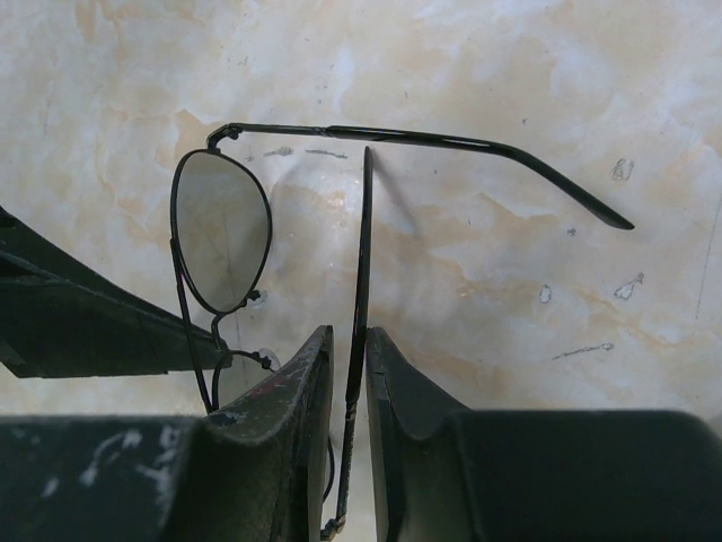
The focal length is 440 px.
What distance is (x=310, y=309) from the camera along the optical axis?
18.4cm

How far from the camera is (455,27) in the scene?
164 mm

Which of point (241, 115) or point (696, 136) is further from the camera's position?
point (241, 115)

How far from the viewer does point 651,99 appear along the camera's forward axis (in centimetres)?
14.0

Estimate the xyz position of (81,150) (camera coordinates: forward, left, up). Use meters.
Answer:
(0.238, 0.152, 0.067)

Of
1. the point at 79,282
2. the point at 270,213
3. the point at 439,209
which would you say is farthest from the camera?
the point at 270,213

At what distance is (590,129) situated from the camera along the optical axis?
0.146 metres

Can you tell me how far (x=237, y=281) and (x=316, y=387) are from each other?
9.1 cm

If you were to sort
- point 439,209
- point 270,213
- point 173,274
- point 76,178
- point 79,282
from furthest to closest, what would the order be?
1. point 76,178
2. point 173,274
3. point 270,213
4. point 439,209
5. point 79,282

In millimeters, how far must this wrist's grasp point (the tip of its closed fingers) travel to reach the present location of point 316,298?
38

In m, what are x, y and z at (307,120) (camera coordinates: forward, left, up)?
(0.187, 0.023, 0.065)

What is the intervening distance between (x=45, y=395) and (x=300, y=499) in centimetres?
25.0

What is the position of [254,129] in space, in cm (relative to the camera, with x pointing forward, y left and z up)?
(19.6, 4.7, 6.5)

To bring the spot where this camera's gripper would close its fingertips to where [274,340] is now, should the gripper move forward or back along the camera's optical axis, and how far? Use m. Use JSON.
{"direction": "forward", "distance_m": 0.041}

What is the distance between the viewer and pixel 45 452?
0.104 feet

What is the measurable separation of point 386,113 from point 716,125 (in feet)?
0.354

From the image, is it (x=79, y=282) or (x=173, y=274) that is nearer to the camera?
(x=79, y=282)

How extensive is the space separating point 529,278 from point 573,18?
9.0cm

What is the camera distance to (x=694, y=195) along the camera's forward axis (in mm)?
135

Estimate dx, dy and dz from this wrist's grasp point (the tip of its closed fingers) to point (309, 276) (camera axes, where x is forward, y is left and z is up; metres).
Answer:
(0.035, 0.018, 0.020)

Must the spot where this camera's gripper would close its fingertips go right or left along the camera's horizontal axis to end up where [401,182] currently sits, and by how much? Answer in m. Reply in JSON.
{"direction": "right", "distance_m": 0.019}

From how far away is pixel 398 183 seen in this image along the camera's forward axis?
0.560 feet

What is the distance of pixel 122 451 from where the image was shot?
1.25 inches

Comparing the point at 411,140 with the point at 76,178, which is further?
the point at 76,178

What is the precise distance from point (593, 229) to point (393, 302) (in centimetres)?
7.4

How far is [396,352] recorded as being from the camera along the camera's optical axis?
0.115 metres

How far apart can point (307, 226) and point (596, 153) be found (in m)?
0.110
